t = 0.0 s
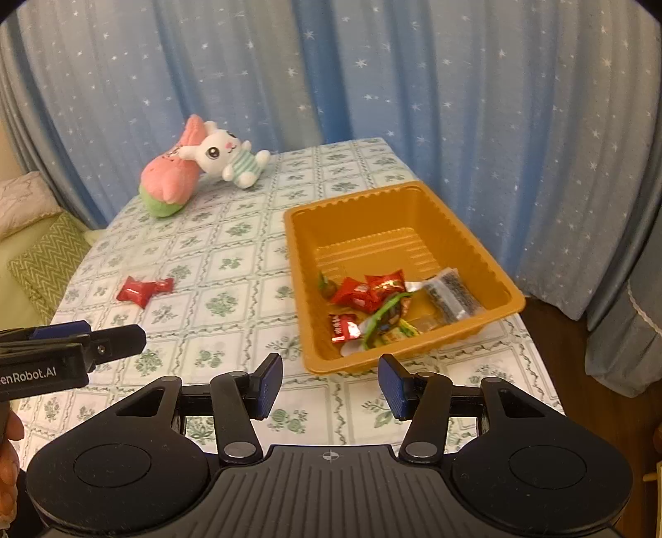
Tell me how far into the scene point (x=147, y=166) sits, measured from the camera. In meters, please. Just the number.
0.596
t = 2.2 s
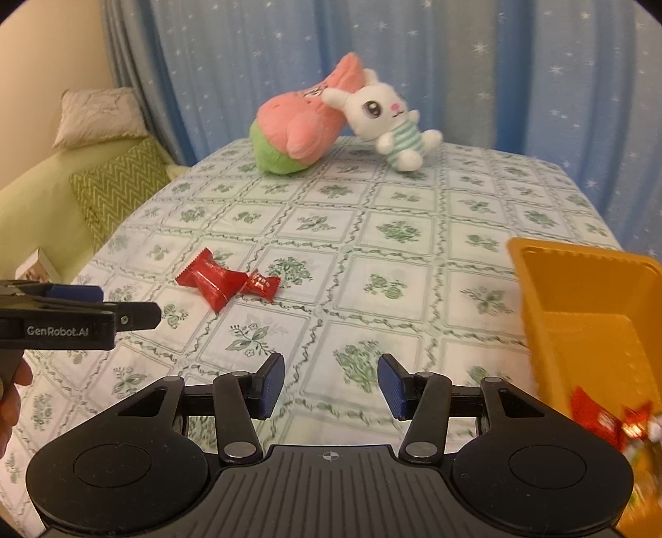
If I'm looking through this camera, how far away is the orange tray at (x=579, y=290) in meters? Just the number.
0.229
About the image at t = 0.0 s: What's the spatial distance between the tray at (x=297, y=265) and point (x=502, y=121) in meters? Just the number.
0.740
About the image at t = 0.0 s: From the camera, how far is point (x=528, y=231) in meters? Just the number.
0.993
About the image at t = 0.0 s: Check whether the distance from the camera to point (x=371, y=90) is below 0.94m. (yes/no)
yes
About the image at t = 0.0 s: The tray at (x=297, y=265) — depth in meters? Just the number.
0.352
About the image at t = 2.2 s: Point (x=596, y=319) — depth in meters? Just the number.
0.231
